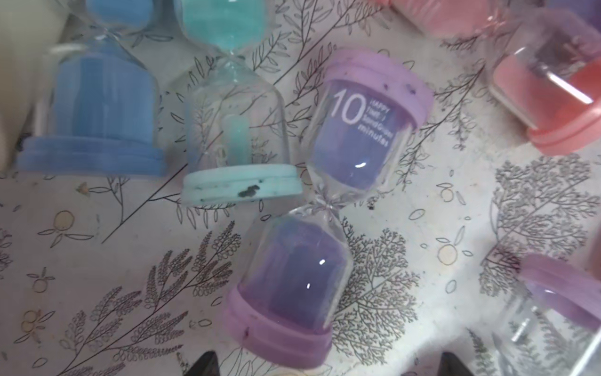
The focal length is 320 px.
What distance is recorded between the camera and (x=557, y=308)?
0.121m

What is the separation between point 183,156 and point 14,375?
11.1 cm

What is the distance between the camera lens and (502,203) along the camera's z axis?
136 mm

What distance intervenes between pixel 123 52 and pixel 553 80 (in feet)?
0.532

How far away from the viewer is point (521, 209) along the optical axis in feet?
0.444

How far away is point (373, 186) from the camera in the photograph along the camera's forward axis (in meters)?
0.116

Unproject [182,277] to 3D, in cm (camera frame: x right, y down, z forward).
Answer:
(-5.0, 3.6, 14.3)

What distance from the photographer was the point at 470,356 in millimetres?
136

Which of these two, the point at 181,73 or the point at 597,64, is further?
the point at 181,73

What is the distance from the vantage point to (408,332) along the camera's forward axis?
0.452ft

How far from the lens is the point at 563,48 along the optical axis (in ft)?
0.367

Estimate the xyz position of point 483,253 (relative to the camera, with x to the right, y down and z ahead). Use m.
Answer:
(0.084, 0.028, 0.136)

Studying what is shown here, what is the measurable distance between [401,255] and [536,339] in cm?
7.3

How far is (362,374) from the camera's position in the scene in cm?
13.9

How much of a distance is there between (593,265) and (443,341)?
0.258 ft

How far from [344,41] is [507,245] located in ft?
0.377

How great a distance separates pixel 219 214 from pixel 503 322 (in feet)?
0.445

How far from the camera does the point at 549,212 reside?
0.441 ft

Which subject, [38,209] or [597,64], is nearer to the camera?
[597,64]

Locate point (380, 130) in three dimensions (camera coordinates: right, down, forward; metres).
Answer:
(0.028, -0.018, 0.106)

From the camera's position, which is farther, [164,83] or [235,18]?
[164,83]
